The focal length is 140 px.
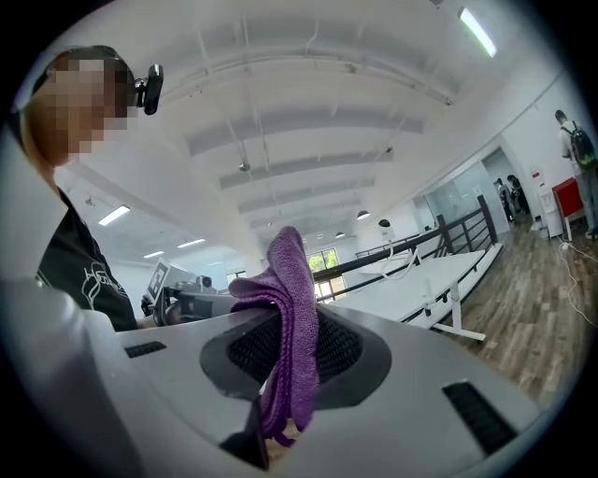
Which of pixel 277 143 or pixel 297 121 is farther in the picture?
pixel 277 143

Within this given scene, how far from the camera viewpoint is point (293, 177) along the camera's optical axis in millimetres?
4365

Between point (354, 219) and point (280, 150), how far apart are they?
19.531ft

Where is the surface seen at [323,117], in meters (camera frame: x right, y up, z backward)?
(0.501, 2.441, -2.392)

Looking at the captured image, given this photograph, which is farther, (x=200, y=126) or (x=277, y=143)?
(x=277, y=143)

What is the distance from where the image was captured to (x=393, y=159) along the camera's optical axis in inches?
169.79

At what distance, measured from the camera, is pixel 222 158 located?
2.828 metres

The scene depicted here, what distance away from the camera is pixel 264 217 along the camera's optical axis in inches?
236.12

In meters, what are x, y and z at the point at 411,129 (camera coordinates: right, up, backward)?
(3.076, 2.911, -2.697)

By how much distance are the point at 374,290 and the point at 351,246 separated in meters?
7.929

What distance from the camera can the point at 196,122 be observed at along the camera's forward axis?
1662 millimetres

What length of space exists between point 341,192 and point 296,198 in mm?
1960

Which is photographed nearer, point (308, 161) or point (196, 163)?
point (196, 163)

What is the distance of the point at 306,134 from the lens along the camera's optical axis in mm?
2876

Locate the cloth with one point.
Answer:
(291,335)

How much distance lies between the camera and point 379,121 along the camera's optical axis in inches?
102.96

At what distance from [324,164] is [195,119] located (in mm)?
3420

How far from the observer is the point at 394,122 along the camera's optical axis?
2.618 meters
